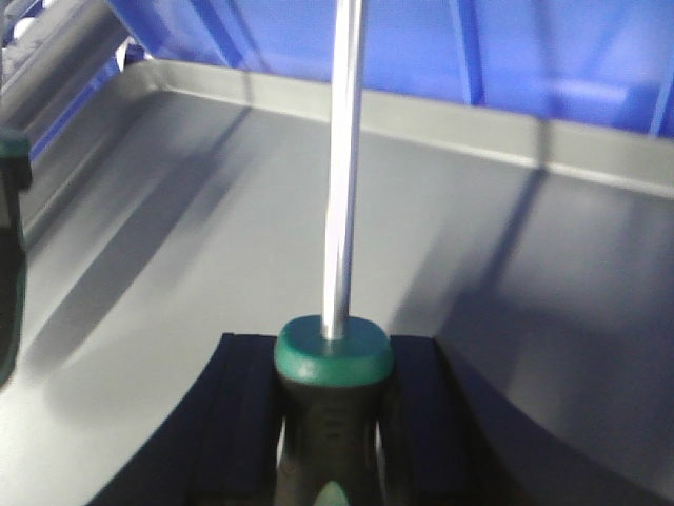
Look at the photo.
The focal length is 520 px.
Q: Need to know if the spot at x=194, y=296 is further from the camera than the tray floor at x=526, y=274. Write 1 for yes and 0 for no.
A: 1
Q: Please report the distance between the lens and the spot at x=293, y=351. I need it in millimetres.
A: ~103mm
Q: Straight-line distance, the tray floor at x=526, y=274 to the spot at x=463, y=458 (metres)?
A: ~0.116m
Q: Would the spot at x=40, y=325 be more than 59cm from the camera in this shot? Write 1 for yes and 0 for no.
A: 0
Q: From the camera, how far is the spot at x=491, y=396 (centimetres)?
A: ~9.0cm
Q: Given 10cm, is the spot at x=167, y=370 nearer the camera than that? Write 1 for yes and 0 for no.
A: 0
